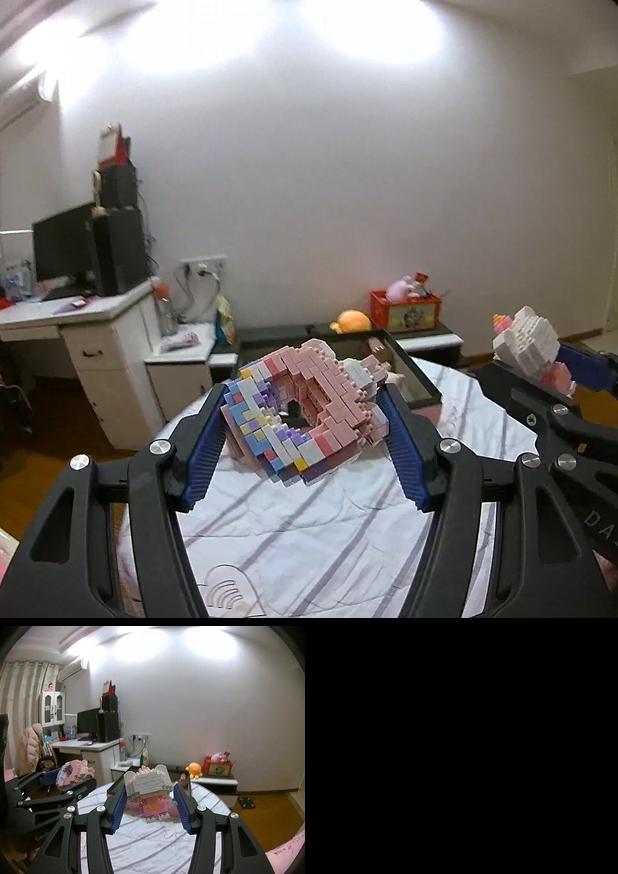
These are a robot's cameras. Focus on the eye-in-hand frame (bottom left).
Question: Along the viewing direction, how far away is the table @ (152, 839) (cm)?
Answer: 24.7 centimeters

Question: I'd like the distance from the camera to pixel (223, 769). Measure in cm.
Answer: 114.5 centimeters

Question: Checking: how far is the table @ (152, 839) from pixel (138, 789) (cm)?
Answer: 23.9 centimeters

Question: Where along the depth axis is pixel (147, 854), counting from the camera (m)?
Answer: 0.203 meters

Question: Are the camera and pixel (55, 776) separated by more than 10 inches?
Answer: no

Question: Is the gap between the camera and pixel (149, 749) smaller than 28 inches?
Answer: no

